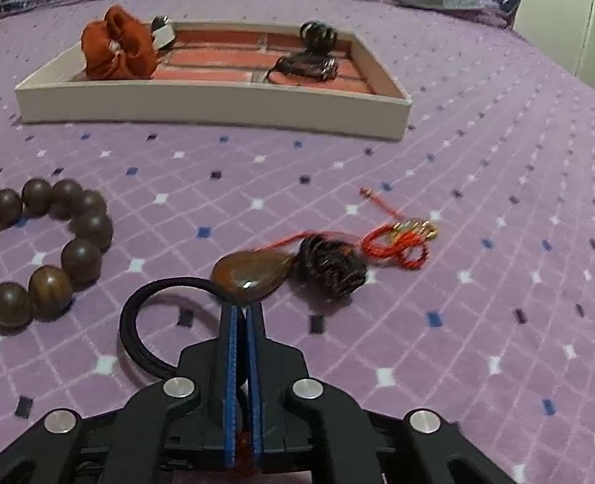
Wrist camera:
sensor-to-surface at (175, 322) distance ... 0.142 meters.
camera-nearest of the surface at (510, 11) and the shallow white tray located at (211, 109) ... The shallow white tray located at (211, 109).
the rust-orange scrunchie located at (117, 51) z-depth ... 0.309 meters.
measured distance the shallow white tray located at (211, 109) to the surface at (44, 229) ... 0.152 meters.
